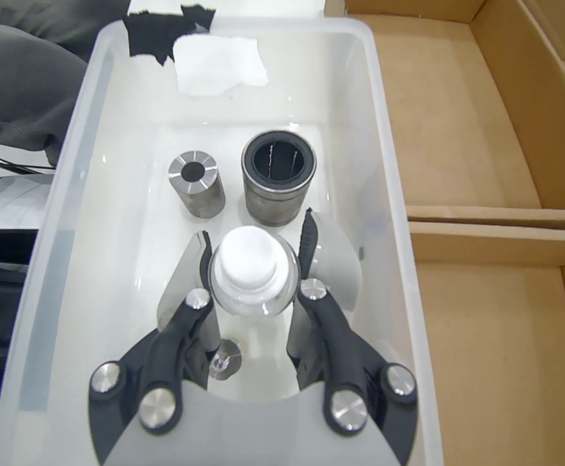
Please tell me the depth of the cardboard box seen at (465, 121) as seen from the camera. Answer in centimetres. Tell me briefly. The z-distance from the camera to the cardboard box seen at (465, 121) is 28.6 centimetres.
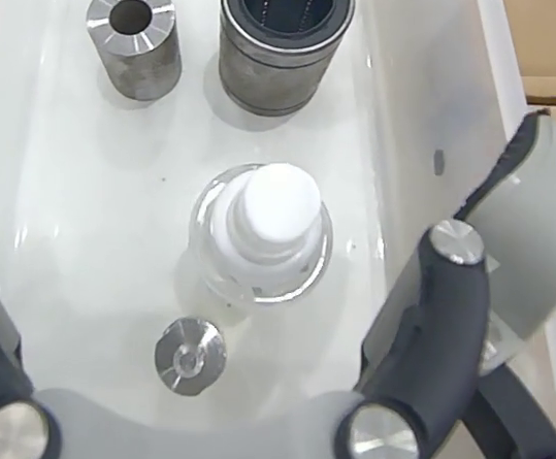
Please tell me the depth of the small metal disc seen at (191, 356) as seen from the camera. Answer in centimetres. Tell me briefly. The z-distance from the camera to the small metal disc seen at (191, 356) is 17.8 centimetres.
